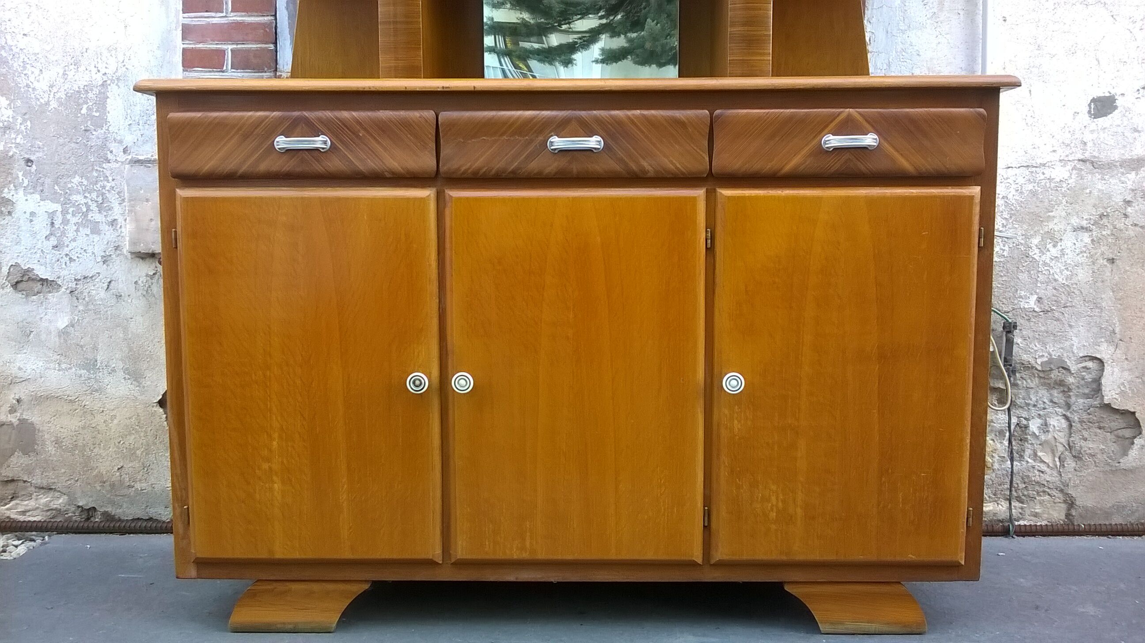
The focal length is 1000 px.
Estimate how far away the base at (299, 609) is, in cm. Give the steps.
Edge pixels: (229, 629), (369, 581)
Actual size ≈ 28.4 cm
Size in pixels = √((369 - 229)² + (629 - 581)²) = 148 px
Depth = focal length × actual size / size in pixels = 1000 × 28.4 / 148 = 191.9 cm
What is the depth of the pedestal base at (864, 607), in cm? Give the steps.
Edge pixels: (784, 582), (925, 632)
Actual size ≈ 28.4 cm
Size in pixels = √((925 - 784)² + (632 - 582)²) = 150 px
Depth = focal length × actual size / size in pixels = 1000 × 28.4 / 150 = 189.3 cm
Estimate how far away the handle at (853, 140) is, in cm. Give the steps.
Edge pixels: (821, 142), (879, 141)
Actual size ≈ 10.1 cm
Size in pixels = √((879 - 821)² + (142 - 141)²) = 58 px
Depth = focal length × actual size / size in pixels = 1000 × 10.1 / 58 = 174.1 cm
